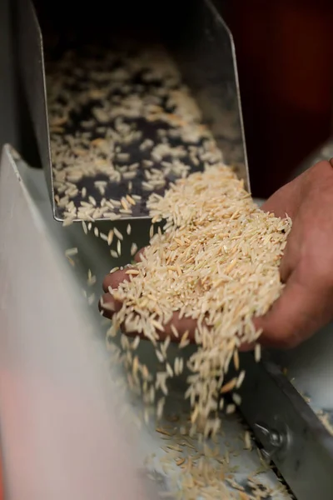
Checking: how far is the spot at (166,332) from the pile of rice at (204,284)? ~3.6 centimeters.
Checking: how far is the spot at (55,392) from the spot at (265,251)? ~16.4 centimeters.
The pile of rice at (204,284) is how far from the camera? ~50.5 centimeters.
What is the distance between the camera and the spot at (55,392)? ~55.0 centimeters.
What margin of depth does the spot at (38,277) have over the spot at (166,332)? ~9.6 centimeters.
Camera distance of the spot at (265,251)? ~51.1 centimeters.
